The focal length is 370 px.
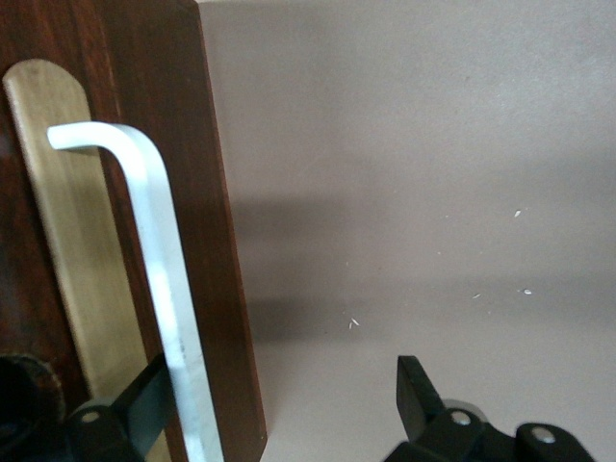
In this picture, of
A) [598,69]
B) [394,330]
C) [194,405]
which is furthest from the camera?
[394,330]

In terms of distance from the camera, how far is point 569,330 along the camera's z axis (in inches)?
9.94

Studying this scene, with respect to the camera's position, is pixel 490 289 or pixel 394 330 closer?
pixel 490 289

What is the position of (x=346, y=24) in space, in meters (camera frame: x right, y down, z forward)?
(0.023, -0.136, 0.240)

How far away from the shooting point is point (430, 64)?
9.24 inches

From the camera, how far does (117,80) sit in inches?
6.38

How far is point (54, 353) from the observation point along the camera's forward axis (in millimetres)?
123

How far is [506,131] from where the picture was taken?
0.23 metres

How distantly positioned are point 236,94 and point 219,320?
0.516ft

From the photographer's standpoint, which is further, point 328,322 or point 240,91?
point 328,322

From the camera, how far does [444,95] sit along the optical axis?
237 mm

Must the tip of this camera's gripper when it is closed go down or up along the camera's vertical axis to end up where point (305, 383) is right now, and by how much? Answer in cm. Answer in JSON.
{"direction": "down", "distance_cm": 5.9}

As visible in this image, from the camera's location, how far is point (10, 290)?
0.373 feet

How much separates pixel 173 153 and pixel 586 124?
0.24m

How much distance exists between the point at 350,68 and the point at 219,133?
0.339 ft

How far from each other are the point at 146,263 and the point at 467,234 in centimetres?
20.7

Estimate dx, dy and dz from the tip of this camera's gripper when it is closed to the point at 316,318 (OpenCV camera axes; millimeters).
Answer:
(14, 2, 125)

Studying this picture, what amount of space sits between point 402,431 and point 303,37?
0.993 feet

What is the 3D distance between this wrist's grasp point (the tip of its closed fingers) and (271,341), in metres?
0.14

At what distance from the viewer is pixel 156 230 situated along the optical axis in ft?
0.40

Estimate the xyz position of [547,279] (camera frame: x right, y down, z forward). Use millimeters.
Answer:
(159, 30, 249)

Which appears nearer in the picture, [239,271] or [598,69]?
[598,69]

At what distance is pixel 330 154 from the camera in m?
0.26

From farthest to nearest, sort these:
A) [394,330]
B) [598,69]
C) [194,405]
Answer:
[394,330]
[598,69]
[194,405]

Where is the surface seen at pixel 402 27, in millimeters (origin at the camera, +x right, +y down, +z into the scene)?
(58, -131, 233)

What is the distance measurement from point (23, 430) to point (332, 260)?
0.20 metres

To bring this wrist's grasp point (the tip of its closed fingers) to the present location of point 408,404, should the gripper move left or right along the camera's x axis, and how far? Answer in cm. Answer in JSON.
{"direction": "right", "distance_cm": 4.5}
